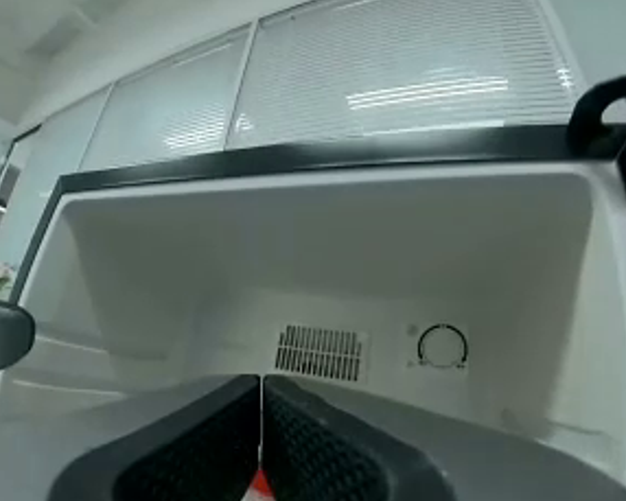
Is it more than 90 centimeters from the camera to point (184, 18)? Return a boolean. true
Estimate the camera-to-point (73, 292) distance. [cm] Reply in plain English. From the viewpoint of this photo, point (73, 292) is 24.7 centimeters away.
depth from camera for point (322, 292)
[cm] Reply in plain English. The camera sees point (322, 292) at a depth of 34.1 centimeters.
